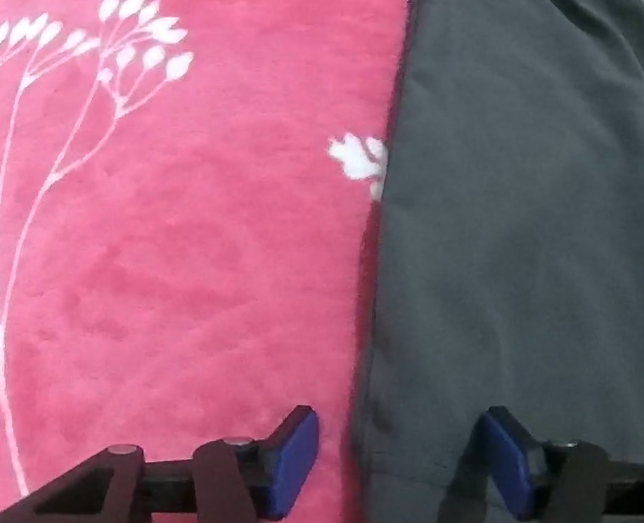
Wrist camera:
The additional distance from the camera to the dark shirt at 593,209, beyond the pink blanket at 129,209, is 3.3 cm.
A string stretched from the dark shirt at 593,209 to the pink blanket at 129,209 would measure 20.4 cm.
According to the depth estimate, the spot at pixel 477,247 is 19.8 cm from the camera.
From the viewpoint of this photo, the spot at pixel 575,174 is 23.1 cm away.
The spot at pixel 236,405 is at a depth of 16.4 cm.
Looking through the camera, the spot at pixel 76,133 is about 20.3 cm away.
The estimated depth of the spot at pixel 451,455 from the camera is 15.1 cm.
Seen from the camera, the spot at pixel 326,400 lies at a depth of 17.1 cm.
